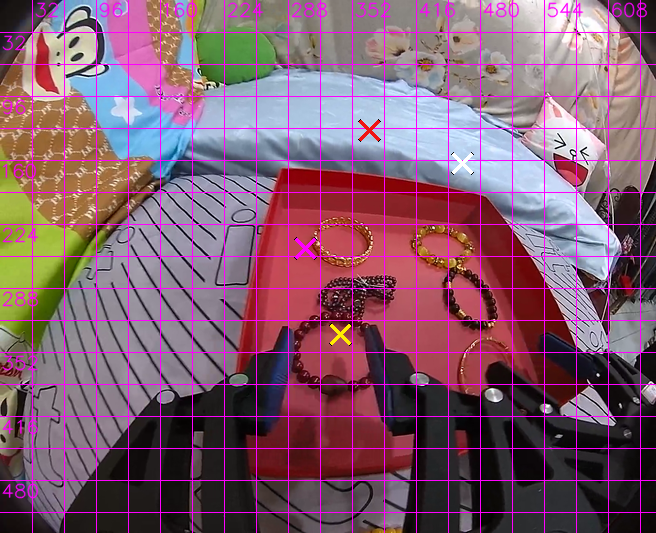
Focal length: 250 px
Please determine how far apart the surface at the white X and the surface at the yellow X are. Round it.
~36 centimetres

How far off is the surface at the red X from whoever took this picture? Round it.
~38 centimetres

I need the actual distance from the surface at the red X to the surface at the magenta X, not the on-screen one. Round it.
~28 centimetres

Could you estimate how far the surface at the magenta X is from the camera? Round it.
~23 centimetres

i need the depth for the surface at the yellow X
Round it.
~17 centimetres

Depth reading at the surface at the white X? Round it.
~35 centimetres

